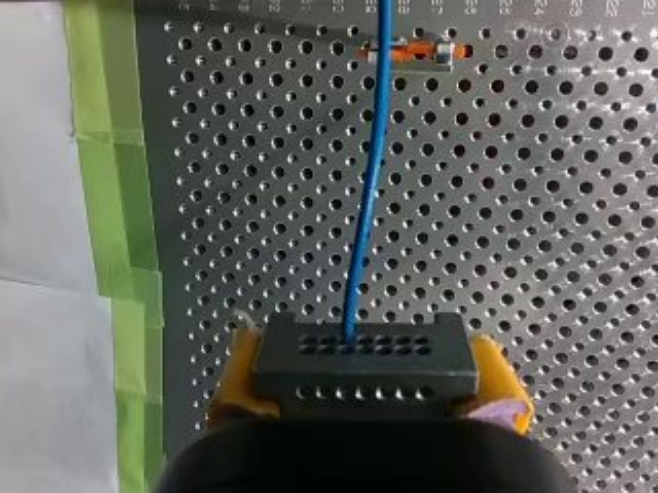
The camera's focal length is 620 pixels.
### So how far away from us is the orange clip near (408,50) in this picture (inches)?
15.0 in

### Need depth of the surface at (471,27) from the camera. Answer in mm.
372 mm

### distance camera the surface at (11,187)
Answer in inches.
18.5 in

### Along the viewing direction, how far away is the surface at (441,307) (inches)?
16.9 in

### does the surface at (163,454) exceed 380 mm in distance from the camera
yes

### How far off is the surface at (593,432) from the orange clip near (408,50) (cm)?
29.5 cm

